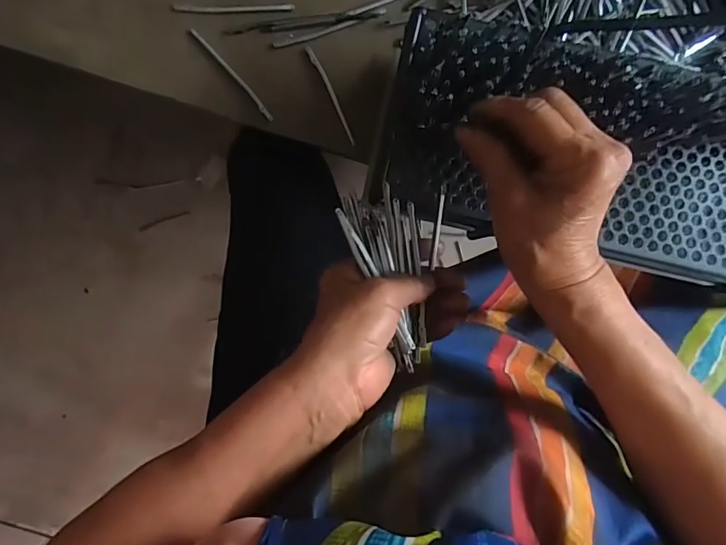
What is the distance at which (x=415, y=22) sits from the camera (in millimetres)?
369

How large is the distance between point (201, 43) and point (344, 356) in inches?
12.98

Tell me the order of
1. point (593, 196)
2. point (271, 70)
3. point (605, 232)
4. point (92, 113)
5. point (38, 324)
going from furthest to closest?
1. point (38, 324)
2. point (92, 113)
3. point (271, 70)
4. point (605, 232)
5. point (593, 196)

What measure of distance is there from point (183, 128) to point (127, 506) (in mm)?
764

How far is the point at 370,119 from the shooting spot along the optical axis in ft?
1.479

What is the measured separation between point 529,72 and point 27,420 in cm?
107.6

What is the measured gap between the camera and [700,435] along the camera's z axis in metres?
0.262

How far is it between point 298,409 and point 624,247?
27.4 centimetres

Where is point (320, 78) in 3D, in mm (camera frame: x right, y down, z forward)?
(-39, -178, 443)

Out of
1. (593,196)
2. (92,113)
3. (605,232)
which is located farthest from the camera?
(92,113)

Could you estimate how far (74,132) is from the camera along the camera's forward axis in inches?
33.24

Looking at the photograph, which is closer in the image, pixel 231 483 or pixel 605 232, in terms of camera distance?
pixel 231 483

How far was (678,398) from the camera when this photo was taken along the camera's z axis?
269 mm

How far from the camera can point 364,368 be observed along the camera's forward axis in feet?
0.946

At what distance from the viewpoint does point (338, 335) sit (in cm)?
28.2

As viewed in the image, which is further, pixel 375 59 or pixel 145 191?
pixel 145 191

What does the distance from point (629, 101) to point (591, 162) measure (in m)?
0.124

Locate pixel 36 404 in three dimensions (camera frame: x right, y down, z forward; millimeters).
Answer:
(-640, 260, 947)

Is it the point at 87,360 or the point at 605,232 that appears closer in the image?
the point at 605,232

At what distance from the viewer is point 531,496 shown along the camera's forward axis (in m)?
0.252

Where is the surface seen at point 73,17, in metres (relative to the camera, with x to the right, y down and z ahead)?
(-0.264, -0.233, 0.441)

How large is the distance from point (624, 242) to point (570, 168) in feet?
0.515

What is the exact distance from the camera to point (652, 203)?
36.9cm
